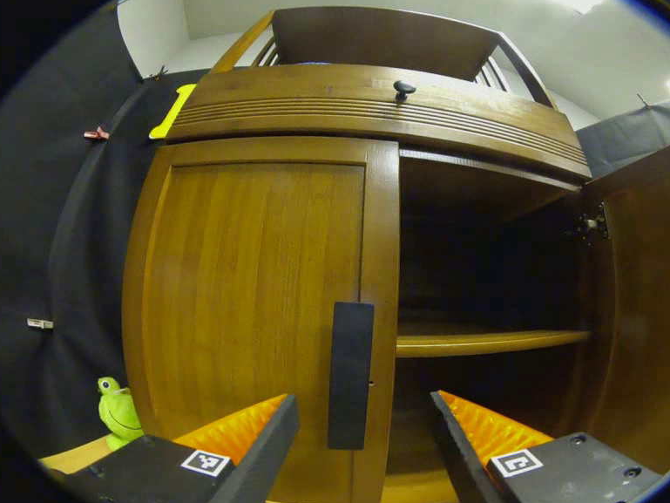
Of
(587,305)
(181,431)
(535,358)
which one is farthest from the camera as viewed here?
(535,358)

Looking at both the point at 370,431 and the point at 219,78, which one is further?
the point at 219,78

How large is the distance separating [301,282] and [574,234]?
0.340 meters

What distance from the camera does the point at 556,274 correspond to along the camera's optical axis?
0.983ft

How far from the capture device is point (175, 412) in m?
0.202

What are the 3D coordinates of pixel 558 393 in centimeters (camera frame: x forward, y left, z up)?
(23.9, -29.8, -21.7)

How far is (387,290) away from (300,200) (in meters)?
0.116

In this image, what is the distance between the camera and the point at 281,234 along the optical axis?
0.235m

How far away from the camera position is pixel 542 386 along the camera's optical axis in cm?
27.8

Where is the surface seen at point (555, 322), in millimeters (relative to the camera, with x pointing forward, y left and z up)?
(286, -304, -110)

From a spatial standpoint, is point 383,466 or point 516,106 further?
point 516,106

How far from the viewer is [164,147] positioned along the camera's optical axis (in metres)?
0.250

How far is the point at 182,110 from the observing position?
0.879 feet

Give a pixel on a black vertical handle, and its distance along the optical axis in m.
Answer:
(350, 377), 0.187 m

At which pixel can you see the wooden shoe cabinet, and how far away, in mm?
(372, 109), 258 mm

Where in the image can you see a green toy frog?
(118,409)

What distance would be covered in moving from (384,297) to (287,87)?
283 mm

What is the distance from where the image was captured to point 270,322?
223 mm

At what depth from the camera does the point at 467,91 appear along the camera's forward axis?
0.269 metres

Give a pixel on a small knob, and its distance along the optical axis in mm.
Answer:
[405,87], 248 mm

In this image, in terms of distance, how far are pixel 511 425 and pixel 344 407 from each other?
0.135 m
